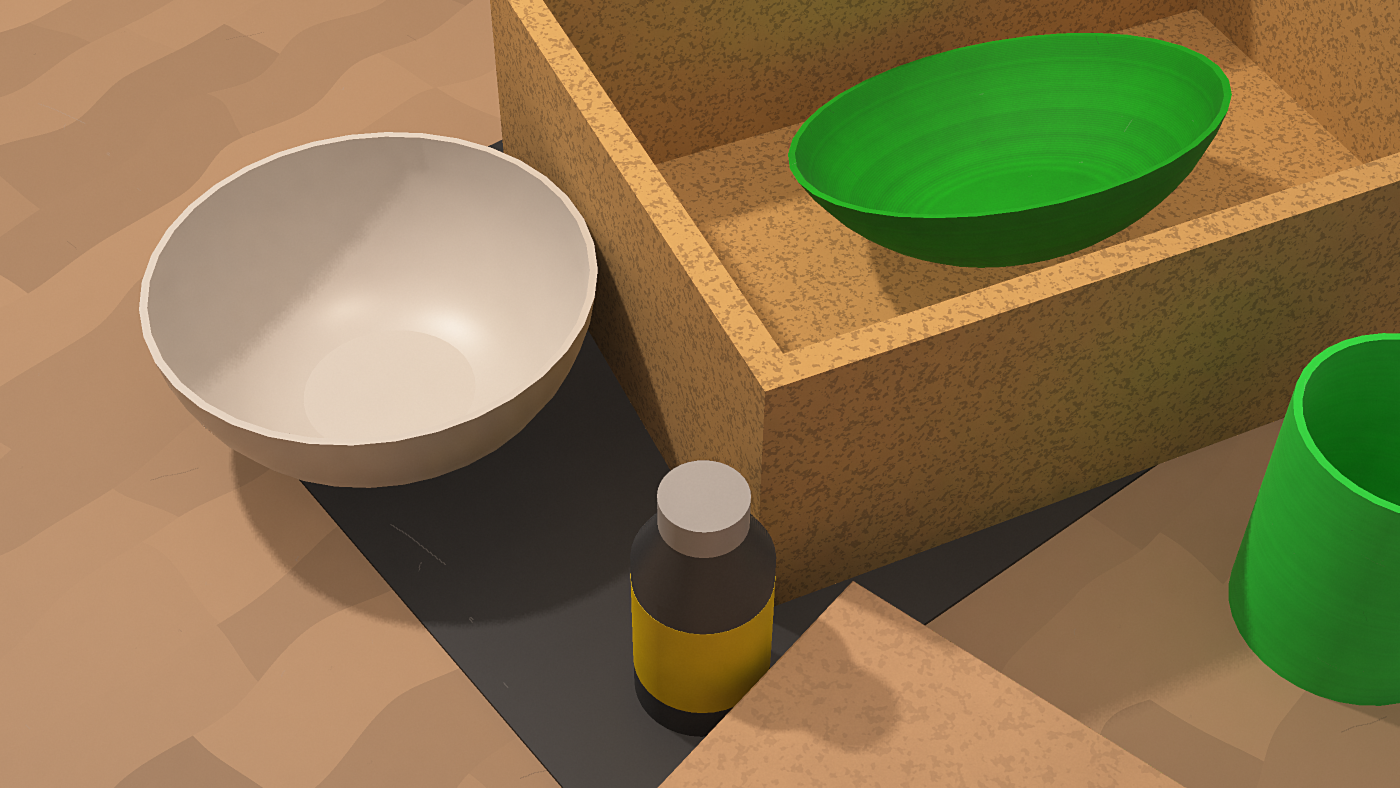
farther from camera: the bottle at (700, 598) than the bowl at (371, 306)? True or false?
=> false
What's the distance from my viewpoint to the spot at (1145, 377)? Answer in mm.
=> 697 millimeters from the camera.
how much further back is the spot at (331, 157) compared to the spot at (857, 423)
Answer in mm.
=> Something like 136 millimeters.
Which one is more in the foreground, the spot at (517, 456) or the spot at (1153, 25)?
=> The spot at (517, 456) sits closer.
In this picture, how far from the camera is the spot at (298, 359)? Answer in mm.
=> About 773 millimeters from the camera.
